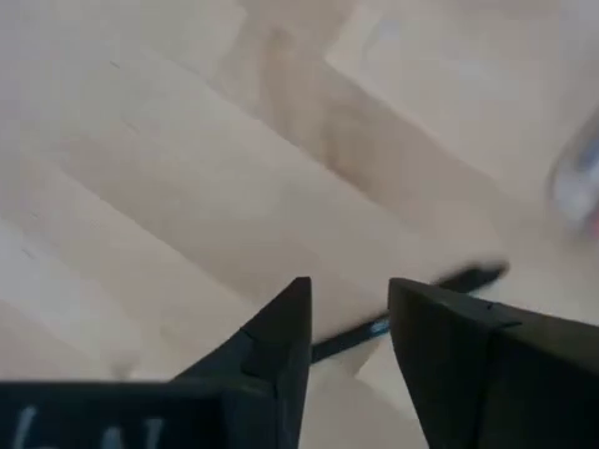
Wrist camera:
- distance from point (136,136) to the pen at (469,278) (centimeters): 21
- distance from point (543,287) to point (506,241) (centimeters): 4
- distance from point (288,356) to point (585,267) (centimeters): 23
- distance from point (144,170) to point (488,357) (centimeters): 23
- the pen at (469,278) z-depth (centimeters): 23
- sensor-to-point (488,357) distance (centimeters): 6
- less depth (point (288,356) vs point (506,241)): point (288,356)
